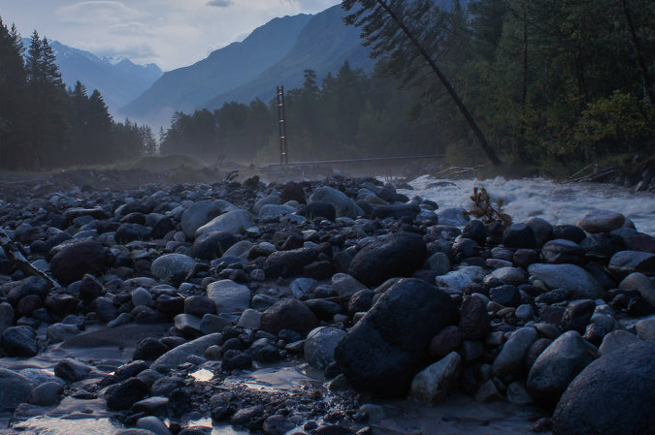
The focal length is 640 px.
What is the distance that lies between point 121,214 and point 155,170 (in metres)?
48.4

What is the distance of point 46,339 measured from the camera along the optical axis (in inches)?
283

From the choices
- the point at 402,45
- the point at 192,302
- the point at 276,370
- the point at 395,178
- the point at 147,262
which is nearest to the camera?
the point at 276,370

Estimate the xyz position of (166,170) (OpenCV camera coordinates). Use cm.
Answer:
(-1568, -461, 6046)

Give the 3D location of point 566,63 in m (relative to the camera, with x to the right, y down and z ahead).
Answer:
(12.21, -8.06, 33.99)

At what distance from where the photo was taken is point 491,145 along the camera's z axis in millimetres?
42617

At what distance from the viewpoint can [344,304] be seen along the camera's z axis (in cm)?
725

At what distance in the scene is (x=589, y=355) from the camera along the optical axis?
5148mm

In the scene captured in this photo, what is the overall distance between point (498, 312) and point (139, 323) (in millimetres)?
4079

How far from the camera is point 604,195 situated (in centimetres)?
2341

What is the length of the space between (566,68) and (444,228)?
86.0ft

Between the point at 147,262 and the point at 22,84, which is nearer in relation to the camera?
the point at 147,262

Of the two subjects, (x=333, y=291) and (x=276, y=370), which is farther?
(x=333, y=291)

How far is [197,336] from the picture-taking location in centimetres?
701

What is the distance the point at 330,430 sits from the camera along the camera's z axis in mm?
4641

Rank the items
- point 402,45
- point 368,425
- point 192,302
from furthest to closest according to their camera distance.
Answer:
1. point 402,45
2. point 192,302
3. point 368,425

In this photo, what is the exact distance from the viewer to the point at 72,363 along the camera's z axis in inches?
234

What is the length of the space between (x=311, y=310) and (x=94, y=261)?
413 cm

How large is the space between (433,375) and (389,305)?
63 centimetres

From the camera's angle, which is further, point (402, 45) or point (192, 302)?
point (402, 45)

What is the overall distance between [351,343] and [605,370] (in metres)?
1.84

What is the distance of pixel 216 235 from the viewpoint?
10.8 m

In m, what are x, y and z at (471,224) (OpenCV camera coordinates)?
(2.04, 0.07, 9.57)
